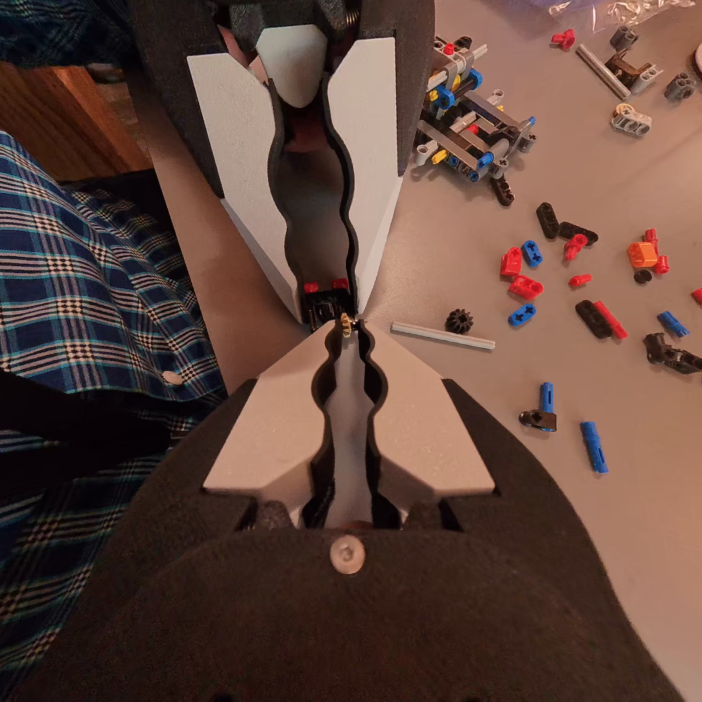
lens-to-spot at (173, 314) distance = 18 centimeters.
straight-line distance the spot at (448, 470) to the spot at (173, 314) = 18 centimeters.
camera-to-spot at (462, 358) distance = 16 centimeters.
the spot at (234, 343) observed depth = 16 centimeters.
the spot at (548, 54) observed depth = 22 centimeters.
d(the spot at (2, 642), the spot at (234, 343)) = 13 centimeters.
